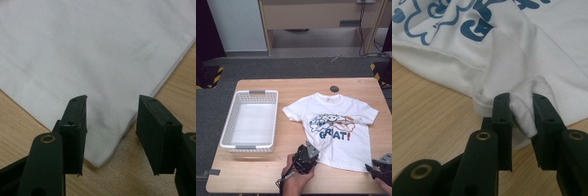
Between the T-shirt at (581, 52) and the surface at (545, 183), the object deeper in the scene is the T-shirt at (581, 52).
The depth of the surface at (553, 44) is 164 mm.
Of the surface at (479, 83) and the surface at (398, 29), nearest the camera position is the surface at (479, 83).
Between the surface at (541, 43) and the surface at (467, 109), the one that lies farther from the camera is the surface at (541, 43).
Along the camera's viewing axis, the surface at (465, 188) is 49 mm out.
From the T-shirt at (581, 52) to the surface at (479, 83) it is 99 mm.
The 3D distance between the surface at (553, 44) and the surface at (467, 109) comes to 100 mm.
